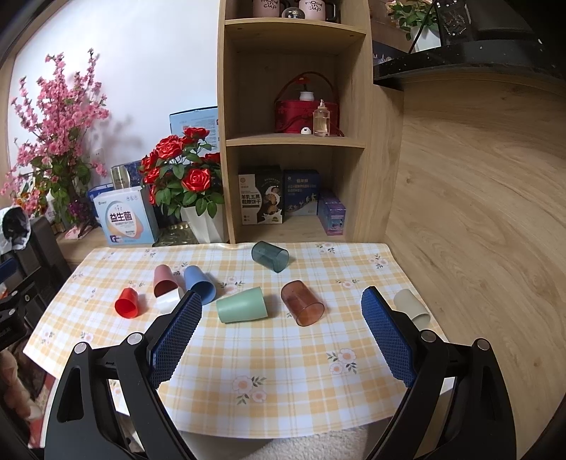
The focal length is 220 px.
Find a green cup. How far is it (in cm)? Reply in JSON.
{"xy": [246, 305], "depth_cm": 45.1}
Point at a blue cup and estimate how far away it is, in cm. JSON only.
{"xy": [197, 281], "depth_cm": 48.7}
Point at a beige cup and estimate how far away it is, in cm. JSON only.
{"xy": [405, 300], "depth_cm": 44.3}
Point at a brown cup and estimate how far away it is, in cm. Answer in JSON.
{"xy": [301, 302], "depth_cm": 45.1}
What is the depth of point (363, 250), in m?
0.719
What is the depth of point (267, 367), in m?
0.373
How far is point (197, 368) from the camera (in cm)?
36.1
